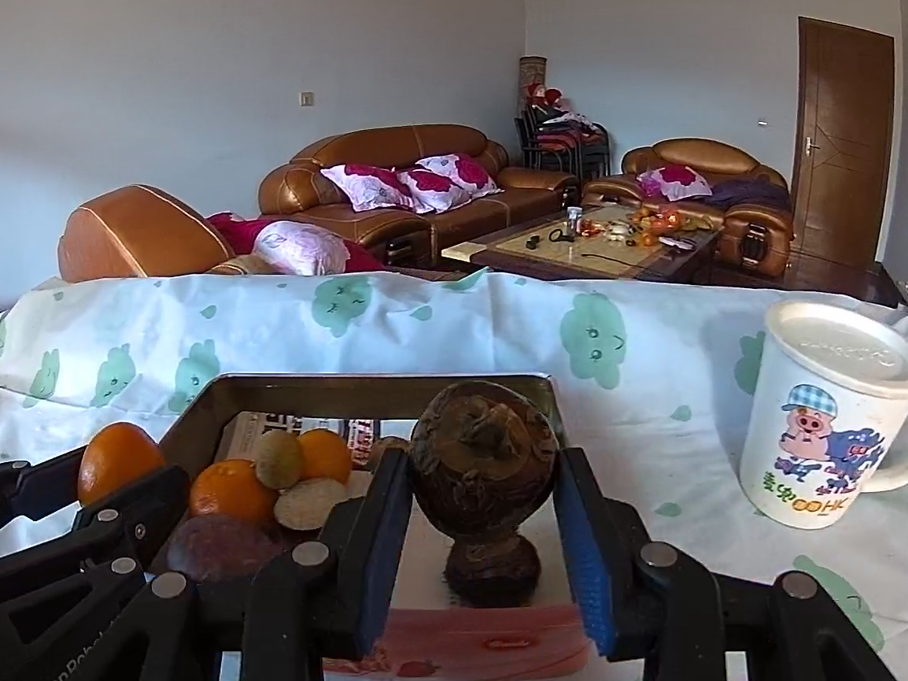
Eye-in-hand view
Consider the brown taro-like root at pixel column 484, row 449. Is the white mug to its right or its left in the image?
Right
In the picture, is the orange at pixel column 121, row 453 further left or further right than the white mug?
Left
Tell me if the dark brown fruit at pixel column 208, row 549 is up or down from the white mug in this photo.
Down
